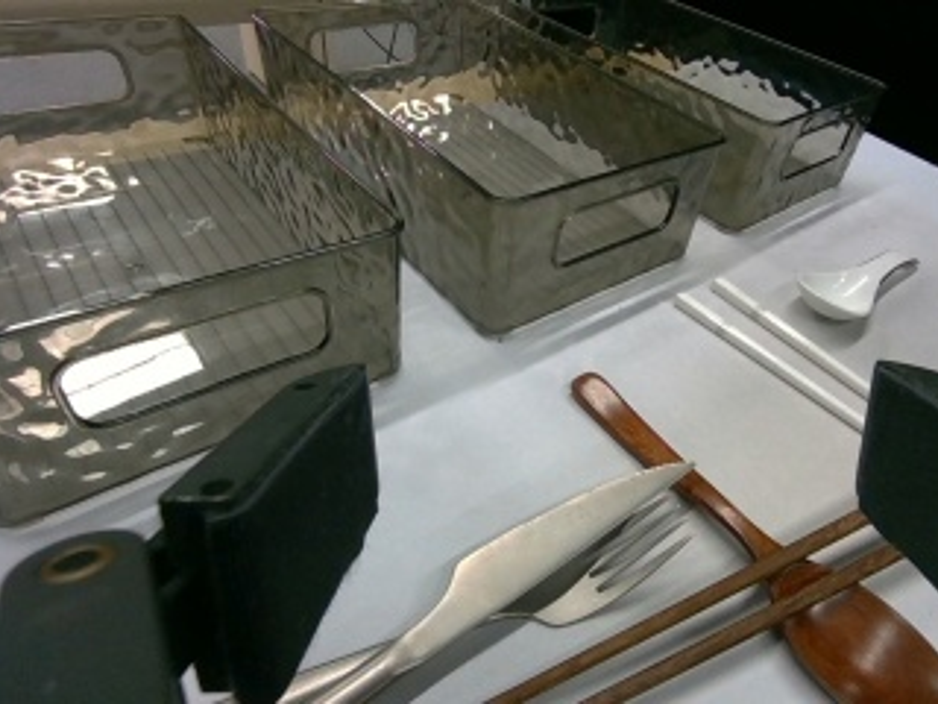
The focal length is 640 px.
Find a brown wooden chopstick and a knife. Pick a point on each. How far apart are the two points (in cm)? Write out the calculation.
Brown wooden chopstick: pixel (584, 658), depth ≈ 19.8 cm
Knife: pixel (496, 573), depth ≈ 20.8 cm
Difference in the image plane ≈ 3.7 cm
Depth difference = 20.8 − 19.8 = 1.0 cm
Straight-line distance = √(difference in the image plane² + depth difference²) = √(3.7² + 1.0²) = 3.8 cm
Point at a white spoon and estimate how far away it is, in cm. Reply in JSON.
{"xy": [842, 291], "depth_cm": 36.4}
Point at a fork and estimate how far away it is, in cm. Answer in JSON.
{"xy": [596, 579], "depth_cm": 22.3}
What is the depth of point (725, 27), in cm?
52.2
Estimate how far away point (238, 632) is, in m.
0.062
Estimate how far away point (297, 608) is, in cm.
7.0
